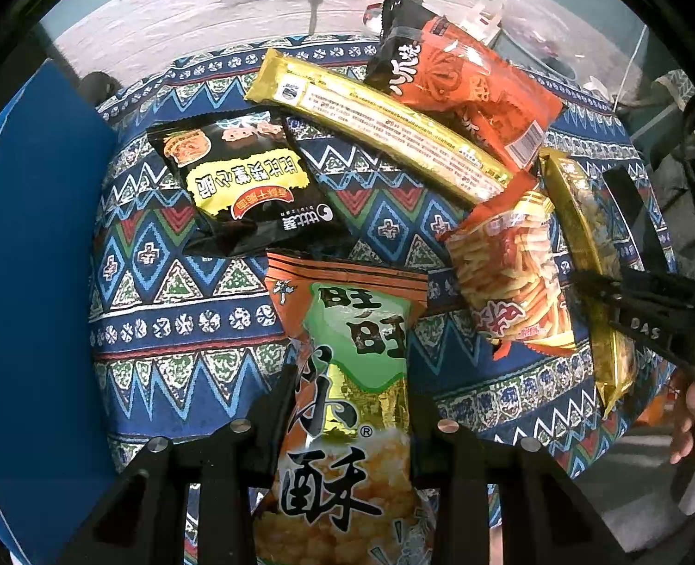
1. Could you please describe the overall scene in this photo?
Several brightly coloured snack packages are spread over a blue cloth with a geometric pattern. Black gripper jaws reach in from the bottom edge around a large orange and green package, and another black gripper-like device is at the right, with part of a hand near it. A plain blue surface fills the left edge, and some clutter is visible in the background.
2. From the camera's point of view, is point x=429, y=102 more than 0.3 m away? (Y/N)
N
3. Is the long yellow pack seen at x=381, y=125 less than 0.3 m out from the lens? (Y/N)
Y
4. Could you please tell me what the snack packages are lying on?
A patterned blue cloth
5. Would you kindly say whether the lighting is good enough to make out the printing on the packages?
Yes, the scene is lit well enough that the large printing on the packages is clear, though some shiny wrappers show glare.
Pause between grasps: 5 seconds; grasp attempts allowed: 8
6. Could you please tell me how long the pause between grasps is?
The pause between grasps is 5 seconds.
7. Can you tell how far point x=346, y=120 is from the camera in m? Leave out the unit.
0.149
